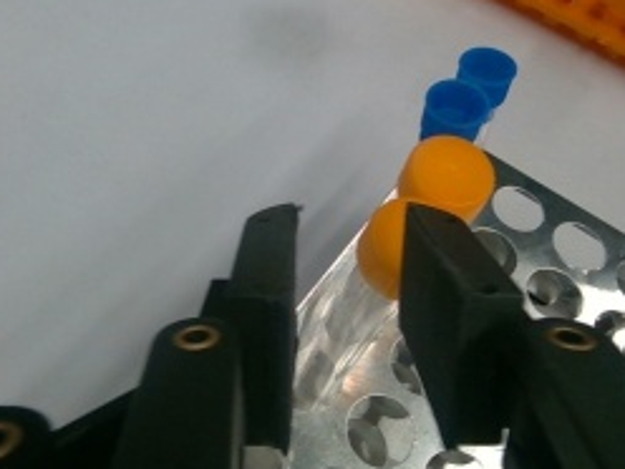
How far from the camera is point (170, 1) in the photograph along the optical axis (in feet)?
1.07

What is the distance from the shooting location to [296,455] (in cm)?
14.2

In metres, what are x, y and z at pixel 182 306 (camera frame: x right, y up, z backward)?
(-0.056, -0.031, -0.234)

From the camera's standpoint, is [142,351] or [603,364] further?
[142,351]

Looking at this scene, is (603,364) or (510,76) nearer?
(603,364)

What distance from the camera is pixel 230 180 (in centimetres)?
27.0

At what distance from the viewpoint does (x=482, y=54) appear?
6.23 inches

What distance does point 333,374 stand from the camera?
0.15 m

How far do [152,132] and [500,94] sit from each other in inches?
7.15

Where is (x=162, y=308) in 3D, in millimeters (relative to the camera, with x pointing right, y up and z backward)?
(-64, -32, -233)

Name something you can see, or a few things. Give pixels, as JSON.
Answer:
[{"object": "orange-capped clear tube", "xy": [391, 248]}]

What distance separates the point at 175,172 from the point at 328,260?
0.09 metres

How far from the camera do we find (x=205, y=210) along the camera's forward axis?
25.9 centimetres

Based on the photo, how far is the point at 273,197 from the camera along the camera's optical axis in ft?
0.88

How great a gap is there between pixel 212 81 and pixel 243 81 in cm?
1.7

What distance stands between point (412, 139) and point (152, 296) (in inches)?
6.32

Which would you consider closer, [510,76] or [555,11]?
[510,76]

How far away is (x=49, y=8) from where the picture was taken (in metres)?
0.31
